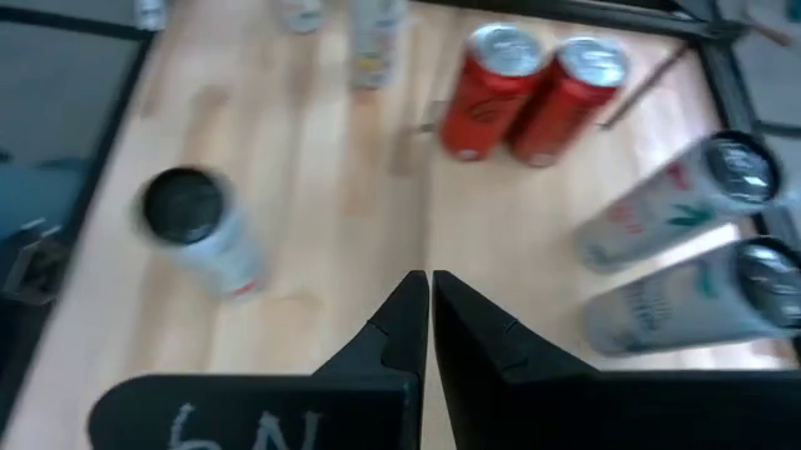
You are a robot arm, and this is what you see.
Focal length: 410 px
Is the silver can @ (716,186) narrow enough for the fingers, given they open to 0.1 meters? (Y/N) Y.
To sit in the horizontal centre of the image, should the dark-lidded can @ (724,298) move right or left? Left.
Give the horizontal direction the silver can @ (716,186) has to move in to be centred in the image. Left.
